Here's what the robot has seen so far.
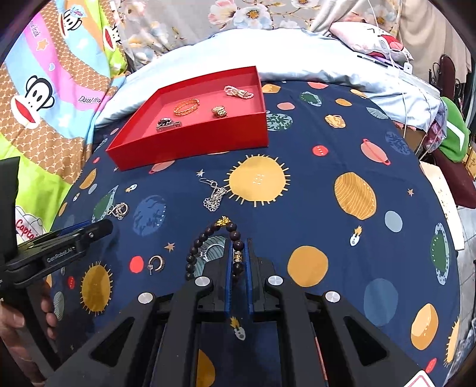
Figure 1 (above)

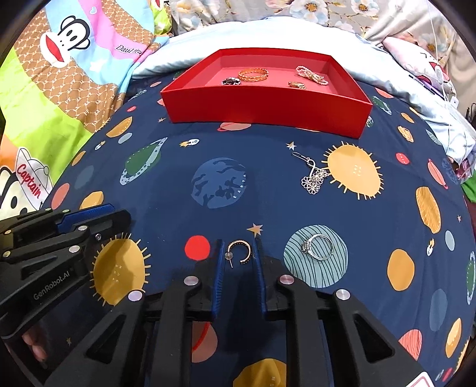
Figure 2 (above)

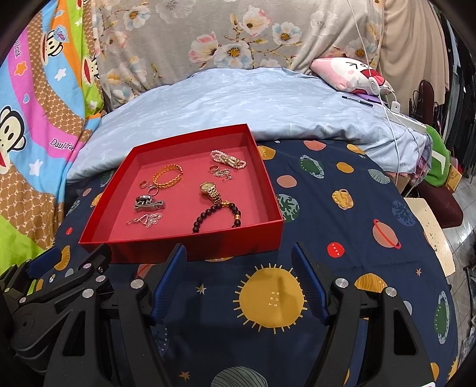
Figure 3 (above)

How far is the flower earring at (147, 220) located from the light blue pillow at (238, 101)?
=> About 0.446 m apart.
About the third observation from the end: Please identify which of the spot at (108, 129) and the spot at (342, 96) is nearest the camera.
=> Going with the spot at (342, 96).
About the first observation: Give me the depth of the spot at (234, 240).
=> Approximately 0.128 m.
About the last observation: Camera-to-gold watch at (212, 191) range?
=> About 0.250 m from the camera.
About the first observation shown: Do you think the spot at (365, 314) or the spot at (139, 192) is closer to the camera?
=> The spot at (365, 314) is nearer the lens.
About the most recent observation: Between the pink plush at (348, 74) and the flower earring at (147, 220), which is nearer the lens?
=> It looks like the flower earring is nearer.
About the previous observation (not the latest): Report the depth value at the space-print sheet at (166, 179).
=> 0.169 m, roughly.
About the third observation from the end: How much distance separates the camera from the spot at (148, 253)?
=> Close to 0.171 m.
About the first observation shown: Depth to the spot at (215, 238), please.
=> Depth: 0.168 m.
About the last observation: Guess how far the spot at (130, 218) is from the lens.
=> It's about 0.249 m away.
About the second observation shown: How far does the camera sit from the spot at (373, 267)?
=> Roughly 0.105 m.
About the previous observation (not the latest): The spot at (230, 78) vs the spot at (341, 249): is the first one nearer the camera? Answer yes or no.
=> no
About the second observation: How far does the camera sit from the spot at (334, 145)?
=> Somewhere near 0.172 m.
